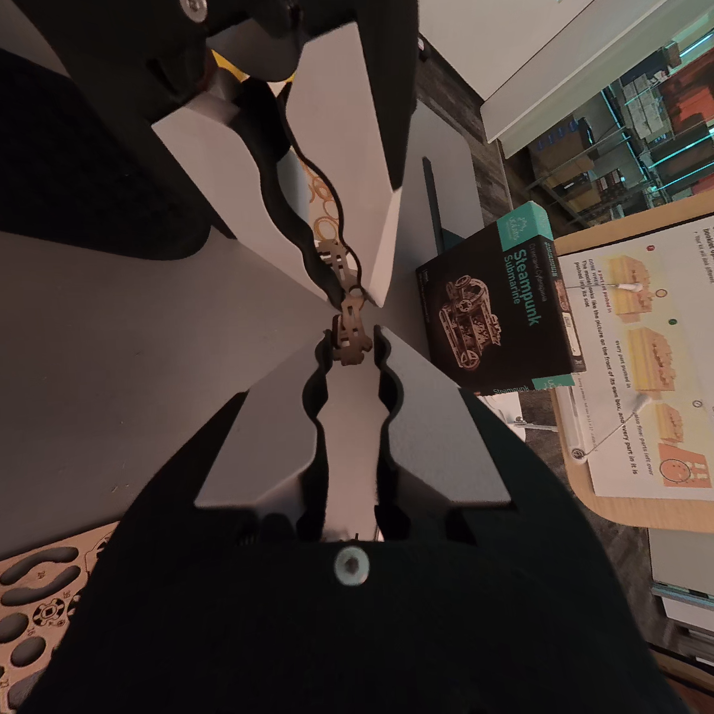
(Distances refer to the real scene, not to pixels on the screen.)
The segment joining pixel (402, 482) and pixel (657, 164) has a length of 5120 mm.
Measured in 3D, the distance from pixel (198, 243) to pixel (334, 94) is 227 mm.
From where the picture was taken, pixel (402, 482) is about 69 mm away.
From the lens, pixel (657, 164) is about 3318 mm away.
